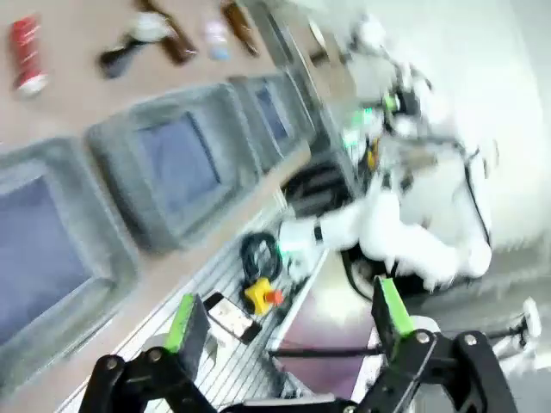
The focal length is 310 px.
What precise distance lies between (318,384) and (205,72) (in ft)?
3.007

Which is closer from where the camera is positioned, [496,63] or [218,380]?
[218,380]

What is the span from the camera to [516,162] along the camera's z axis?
2740 mm

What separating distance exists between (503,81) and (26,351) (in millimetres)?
3775

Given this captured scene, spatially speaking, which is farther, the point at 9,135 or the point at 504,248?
the point at 504,248

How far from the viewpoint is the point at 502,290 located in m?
2.752

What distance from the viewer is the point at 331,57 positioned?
227.9 centimetres

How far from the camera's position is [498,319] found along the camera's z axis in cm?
249.9

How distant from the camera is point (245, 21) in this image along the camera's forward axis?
0.852 meters

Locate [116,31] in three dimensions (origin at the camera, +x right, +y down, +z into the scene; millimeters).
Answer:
(-309, -349, 481)

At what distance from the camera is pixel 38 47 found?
1.114 ft

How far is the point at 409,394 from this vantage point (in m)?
0.069

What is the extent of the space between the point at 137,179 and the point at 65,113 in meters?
0.175

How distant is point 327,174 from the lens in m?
2.374

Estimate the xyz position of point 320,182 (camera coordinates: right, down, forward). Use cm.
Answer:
(35.2, -22.2, 242.6)

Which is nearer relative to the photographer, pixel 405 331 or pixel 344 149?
pixel 405 331

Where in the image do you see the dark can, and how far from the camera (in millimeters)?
(114, 61), 425 millimeters

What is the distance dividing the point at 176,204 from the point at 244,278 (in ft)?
1.279

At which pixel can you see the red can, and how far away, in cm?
[26,53], 28.8 cm
